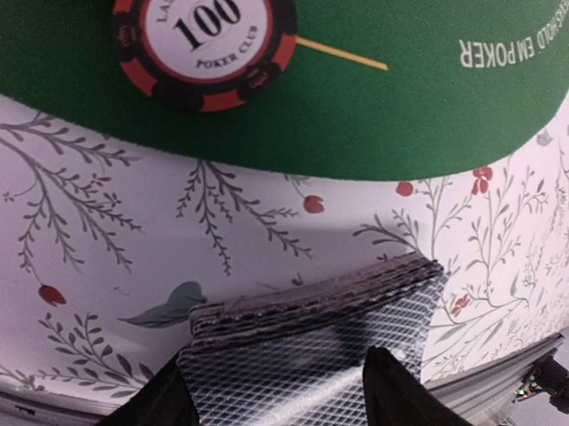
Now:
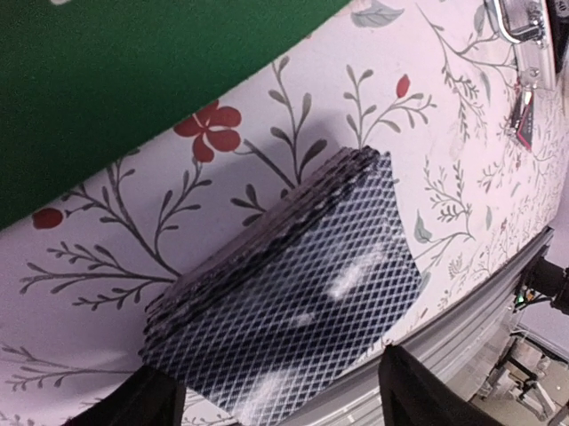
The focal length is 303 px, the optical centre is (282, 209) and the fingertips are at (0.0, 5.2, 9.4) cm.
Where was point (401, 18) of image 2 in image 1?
[552, 142]
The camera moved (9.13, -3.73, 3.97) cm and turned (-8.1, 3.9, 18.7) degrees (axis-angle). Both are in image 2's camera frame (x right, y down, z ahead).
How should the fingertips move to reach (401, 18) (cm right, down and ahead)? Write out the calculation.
In image 1: (552, 142)
Lens distortion: too large to triangulate
Depth by eye ≈ 10.1 cm
Right of the camera ≈ 4.9 cm
Down from the camera ≈ -7.9 cm
Offset = (right, down, depth) - fingertips = (4.9, -7.9, 10.1) - (0.0, 5.2, 9.4) = (4.9, -13.1, 0.7) cm
If I closed now, would that point be between the fingertips? no
